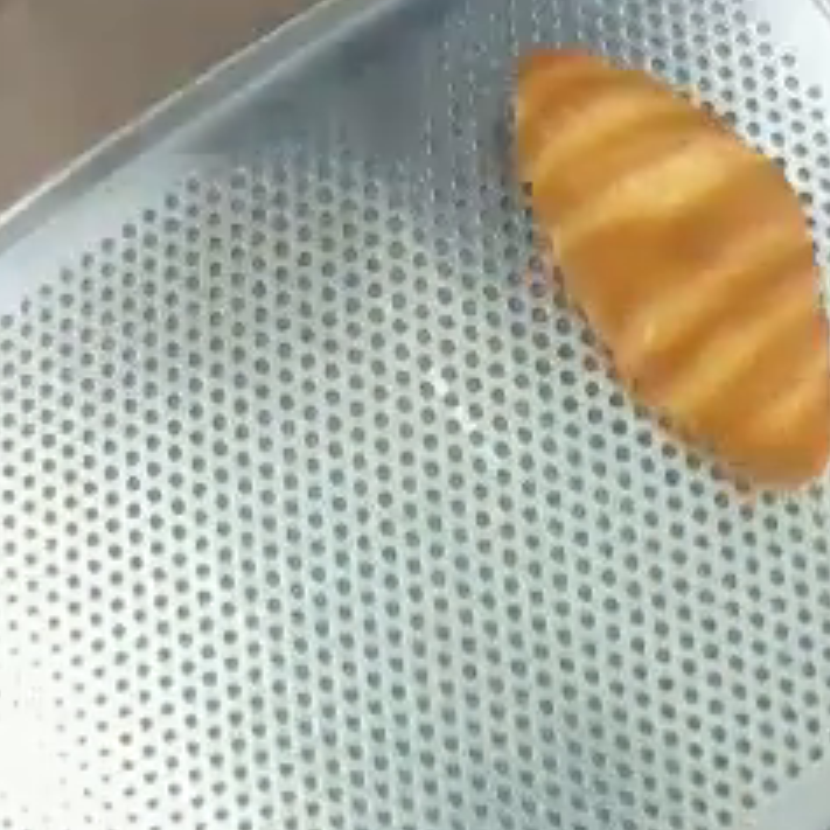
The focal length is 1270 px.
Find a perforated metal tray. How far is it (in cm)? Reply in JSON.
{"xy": [232, 548], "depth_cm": 36.5}
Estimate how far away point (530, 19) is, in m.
0.377
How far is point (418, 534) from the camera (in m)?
0.367
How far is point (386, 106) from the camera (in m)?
0.375
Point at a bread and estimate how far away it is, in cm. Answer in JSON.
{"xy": [677, 232], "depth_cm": 32.3}
